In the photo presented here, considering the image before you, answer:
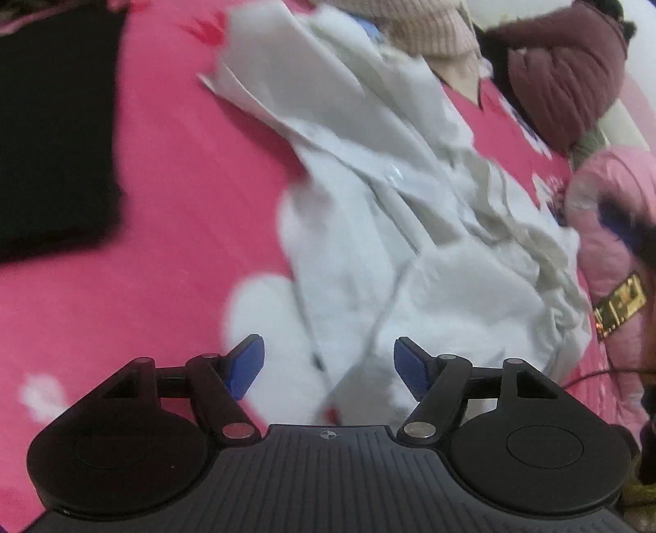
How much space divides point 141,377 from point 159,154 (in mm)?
160

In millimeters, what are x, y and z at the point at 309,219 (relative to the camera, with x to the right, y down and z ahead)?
(-15, -33, 208)

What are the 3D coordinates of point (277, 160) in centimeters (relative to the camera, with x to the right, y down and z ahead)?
(-4.1, -8.2, 22.2)

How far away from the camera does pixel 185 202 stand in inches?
6.93

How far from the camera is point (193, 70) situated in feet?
0.71

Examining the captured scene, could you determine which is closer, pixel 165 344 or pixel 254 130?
pixel 165 344

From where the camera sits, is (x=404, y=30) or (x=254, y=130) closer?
(x=254, y=130)

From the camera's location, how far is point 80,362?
117mm

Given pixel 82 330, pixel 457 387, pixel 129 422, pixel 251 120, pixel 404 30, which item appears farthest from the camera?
pixel 404 30

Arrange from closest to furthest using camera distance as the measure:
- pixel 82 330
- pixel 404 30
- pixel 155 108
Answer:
pixel 82 330, pixel 155 108, pixel 404 30

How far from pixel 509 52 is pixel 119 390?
1149 mm

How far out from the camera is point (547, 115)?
672mm

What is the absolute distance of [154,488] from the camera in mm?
38

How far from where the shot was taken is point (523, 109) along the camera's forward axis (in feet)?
2.31

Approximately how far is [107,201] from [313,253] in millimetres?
137

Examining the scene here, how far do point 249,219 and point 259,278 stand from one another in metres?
0.04

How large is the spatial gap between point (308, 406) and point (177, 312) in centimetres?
9.4

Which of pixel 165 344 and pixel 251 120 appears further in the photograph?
pixel 251 120

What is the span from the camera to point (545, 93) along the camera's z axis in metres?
0.63

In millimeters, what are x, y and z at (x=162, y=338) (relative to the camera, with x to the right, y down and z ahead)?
(-93, 39, 147)

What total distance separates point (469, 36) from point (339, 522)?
2.127 feet

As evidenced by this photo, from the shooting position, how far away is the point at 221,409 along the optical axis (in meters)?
0.07

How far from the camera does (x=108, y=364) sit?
12.6 cm
